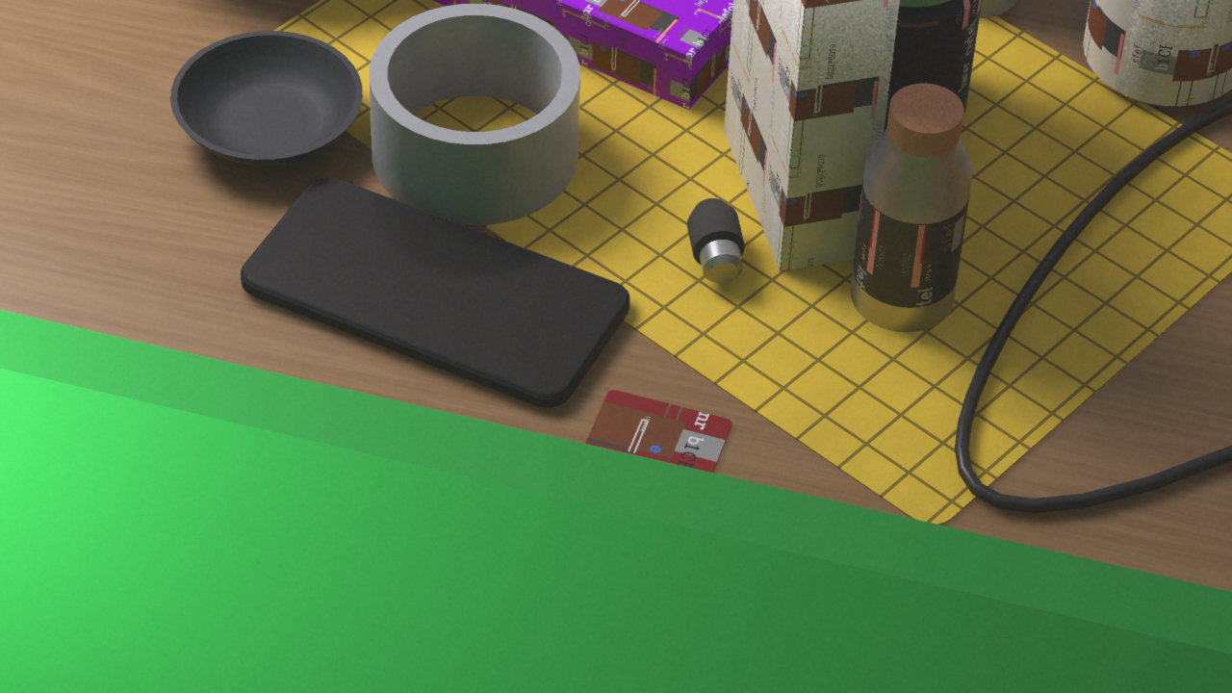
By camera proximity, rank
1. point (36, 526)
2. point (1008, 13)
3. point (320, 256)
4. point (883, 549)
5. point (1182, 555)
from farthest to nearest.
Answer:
point (1008, 13)
point (320, 256)
point (1182, 555)
point (36, 526)
point (883, 549)

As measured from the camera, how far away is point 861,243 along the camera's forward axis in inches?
53.33

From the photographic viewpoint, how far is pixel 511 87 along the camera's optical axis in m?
1.46

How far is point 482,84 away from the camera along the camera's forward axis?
1462 millimetres

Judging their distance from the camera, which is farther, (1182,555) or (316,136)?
(316,136)

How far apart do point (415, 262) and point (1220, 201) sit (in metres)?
0.36

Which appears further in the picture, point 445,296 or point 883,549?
point 445,296

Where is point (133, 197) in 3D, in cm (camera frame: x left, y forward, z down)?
(21.1, 141.6, -6.5)

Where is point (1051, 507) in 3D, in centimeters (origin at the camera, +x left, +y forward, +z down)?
(-17.5, 130.2, 6.5)

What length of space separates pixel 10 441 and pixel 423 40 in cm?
58.0

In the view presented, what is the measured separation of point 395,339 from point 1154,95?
1.216ft

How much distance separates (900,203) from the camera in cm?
132.0

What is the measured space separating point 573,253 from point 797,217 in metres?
0.10

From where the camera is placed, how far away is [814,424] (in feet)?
4.38

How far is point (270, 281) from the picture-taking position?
4.497ft

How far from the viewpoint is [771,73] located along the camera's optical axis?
1.35 meters

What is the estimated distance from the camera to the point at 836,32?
4.267 feet
